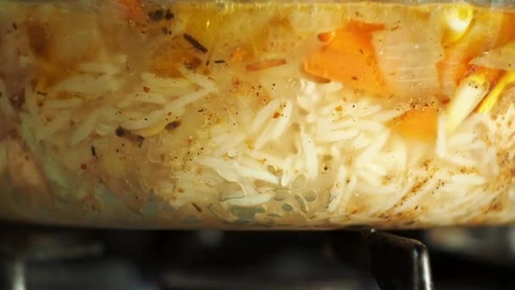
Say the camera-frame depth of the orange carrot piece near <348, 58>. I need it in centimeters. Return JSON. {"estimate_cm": 17.3}
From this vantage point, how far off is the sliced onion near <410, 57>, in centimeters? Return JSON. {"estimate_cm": 17.4}
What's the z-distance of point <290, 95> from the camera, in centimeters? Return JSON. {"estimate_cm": 17.3}
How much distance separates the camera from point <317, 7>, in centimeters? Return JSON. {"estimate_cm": 17.1}
